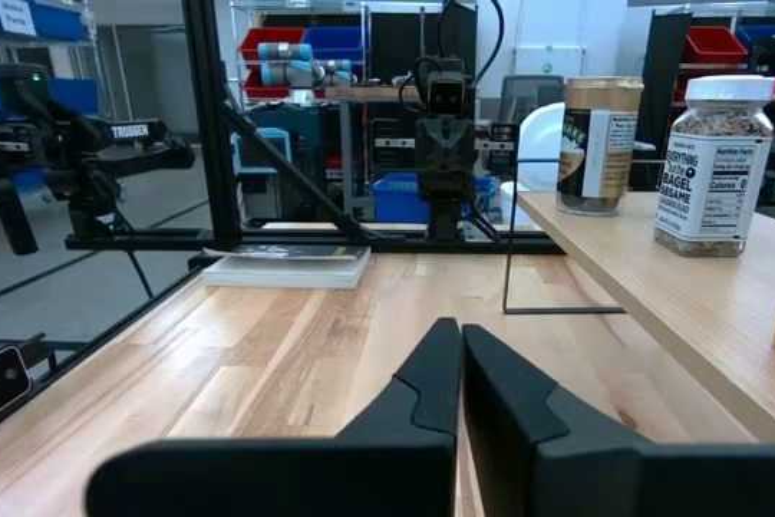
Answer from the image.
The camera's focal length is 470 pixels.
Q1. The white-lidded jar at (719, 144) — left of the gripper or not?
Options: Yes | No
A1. No

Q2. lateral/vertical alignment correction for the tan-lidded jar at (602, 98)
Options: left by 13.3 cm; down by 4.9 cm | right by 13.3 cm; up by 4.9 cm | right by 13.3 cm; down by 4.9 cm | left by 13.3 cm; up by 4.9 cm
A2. right by 13.3 cm; up by 4.9 cm

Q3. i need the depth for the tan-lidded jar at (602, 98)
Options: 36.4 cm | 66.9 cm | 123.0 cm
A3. 36.4 cm

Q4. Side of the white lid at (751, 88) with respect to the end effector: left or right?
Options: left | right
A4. right

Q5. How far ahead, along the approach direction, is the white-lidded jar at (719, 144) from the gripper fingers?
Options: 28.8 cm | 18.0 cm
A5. 18.0 cm

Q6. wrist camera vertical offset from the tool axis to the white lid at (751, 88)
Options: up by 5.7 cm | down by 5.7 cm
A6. up by 5.7 cm

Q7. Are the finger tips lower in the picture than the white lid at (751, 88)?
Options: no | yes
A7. yes

